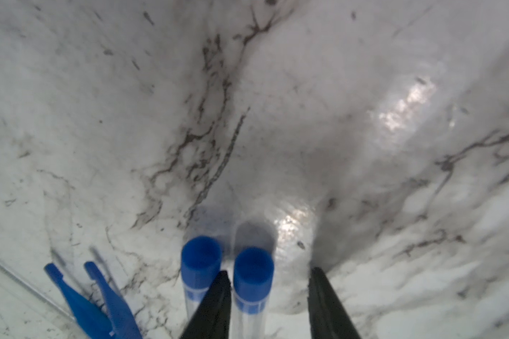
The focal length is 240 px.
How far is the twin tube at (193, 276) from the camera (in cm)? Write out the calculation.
Actual size ≈ 1.3 cm
Endpoints: (181, 276), (215, 277)
Apparent size = sqrt((215 - 181)^2 + (277 - 276)^2) = 34 px
Depth = focal length * actual size / apparent size = 240 * 1.3 / 34 = 9.2 cm
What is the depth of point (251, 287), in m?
0.086
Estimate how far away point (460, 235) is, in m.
0.080
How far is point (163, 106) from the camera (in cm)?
7.7
